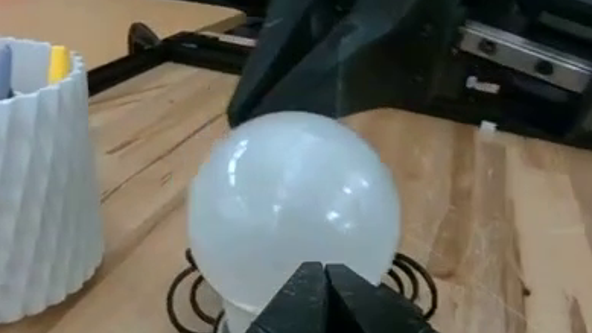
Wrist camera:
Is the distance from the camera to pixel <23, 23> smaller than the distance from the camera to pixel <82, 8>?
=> Yes.
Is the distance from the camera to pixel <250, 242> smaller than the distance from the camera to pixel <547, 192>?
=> Yes.
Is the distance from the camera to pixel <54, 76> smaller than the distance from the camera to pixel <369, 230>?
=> No.
